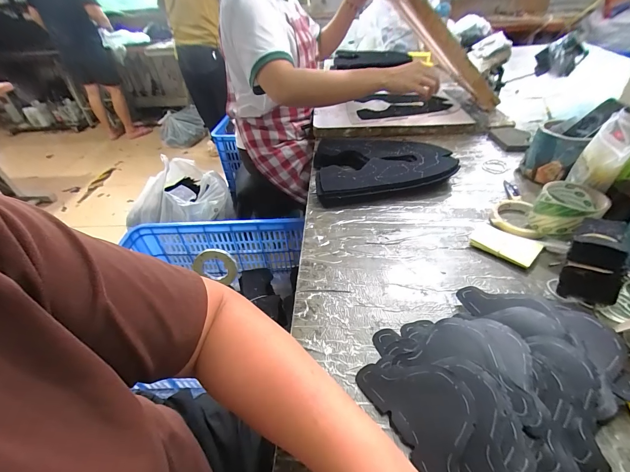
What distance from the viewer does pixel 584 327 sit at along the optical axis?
0.338 m

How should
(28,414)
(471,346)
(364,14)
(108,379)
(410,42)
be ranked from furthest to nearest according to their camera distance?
1. (410,42)
2. (364,14)
3. (471,346)
4. (108,379)
5. (28,414)

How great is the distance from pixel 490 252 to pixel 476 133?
0.470 m

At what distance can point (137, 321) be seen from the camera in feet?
0.739

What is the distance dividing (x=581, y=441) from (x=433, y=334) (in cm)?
15.0

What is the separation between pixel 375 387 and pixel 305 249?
24.4 cm

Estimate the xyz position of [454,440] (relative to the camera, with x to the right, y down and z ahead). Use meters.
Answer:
(0.130, 0.191, 0.275)

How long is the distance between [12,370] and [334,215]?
1.564 ft

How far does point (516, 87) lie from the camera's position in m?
0.988

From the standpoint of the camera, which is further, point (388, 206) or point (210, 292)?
point (388, 206)

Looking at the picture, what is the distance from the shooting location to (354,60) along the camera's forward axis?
129.0 centimetres

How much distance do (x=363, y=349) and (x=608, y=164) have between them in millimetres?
453

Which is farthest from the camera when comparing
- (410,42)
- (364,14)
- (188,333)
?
(410,42)

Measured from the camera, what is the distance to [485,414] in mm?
281

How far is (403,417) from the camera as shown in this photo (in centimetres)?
30.2

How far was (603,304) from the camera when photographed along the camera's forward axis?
390mm

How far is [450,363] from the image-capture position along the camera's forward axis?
32.1cm

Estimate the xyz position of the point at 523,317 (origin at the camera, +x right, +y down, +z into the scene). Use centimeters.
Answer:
(24.8, 9.7, 35.1)

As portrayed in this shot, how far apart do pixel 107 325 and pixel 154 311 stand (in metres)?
0.035

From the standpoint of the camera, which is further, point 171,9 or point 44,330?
point 171,9

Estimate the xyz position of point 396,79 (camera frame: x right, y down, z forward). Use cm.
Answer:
(19.3, -37.1, 70.0)

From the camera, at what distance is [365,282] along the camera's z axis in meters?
0.450

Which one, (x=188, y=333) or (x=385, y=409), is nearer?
(x=188, y=333)
